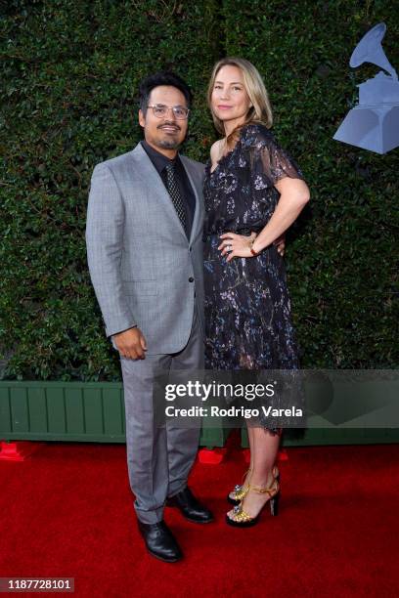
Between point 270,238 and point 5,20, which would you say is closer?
point 270,238

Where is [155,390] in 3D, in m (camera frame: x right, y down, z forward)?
(-0.20, 0.43, 2.77)

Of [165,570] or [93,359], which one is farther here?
[93,359]

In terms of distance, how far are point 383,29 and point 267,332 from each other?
2126 millimetres

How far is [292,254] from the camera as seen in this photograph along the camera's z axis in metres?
3.89

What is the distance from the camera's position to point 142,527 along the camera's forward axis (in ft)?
9.27

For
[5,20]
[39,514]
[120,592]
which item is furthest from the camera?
[5,20]

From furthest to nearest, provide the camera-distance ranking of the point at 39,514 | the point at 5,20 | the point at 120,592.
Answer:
the point at 5,20 > the point at 39,514 > the point at 120,592

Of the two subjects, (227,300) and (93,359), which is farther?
(93,359)

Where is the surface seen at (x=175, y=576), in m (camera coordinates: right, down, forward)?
(-0.11, 1.23, 2.63)

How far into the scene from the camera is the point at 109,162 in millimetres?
2656

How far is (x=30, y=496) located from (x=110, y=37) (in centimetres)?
286

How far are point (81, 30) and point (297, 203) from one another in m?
2.06

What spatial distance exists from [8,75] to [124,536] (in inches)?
119

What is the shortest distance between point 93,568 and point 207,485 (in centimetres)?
101

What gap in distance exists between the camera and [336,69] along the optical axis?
146 inches

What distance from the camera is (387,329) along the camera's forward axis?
3.94 meters

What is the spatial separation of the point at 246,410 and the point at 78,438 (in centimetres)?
156

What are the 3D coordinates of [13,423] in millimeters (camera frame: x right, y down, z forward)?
(-1291, 864, 4105)

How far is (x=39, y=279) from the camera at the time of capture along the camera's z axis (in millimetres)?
4051

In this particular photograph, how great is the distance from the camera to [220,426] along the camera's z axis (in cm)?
389

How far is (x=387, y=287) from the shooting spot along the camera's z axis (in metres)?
3.98

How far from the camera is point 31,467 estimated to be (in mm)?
3916
